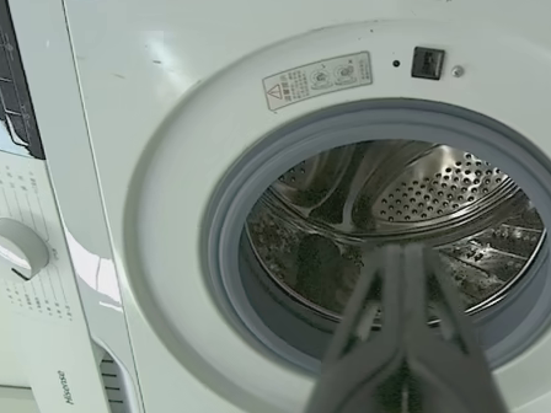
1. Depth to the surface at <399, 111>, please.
It's 456 millimetres away.
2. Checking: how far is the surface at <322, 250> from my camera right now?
About 945 millimetres from the camera.
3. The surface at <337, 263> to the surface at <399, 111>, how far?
~495 millimetres
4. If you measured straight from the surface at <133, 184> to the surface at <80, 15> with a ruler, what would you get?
Around 136 millimetres, point to point.
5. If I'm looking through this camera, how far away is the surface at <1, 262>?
Its depth is about 587 millimetres.
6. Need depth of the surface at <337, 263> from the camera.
924 millimetres from the camera.
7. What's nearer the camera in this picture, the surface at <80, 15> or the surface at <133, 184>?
That would be the surface at <80, 15>.
